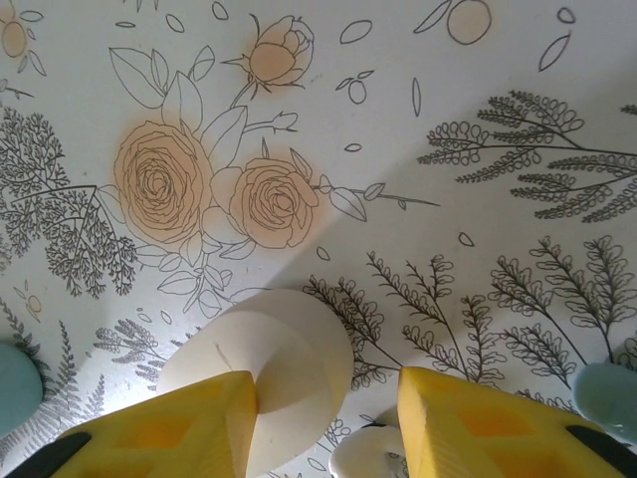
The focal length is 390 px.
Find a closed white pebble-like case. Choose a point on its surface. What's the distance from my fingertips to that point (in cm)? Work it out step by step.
Where the fingertips would meet: pixel (326, 386), depth ≈ 9.3 cm
Closed white pebble-like case: pixel (284, 359), depth ≈ 9.7 cm
Forward = object depth - fingertip depth = 9.7 - 9.3 = 0.4 cm
Right of the fingertips ≈ -1.0 cm
Down from the fingertips ≈ -0.5 cm
Distance = sqrt(forward^2 + right^2 + down^2) = sqrt(0.4^2 + (-1.0)^2 + (-0.5)^2) = 1.2 cm
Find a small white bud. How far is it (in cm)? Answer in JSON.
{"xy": [360, 455], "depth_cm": 10.7}
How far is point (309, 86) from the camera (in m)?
0.101
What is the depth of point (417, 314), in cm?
10.3
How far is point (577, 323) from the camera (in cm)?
8.9
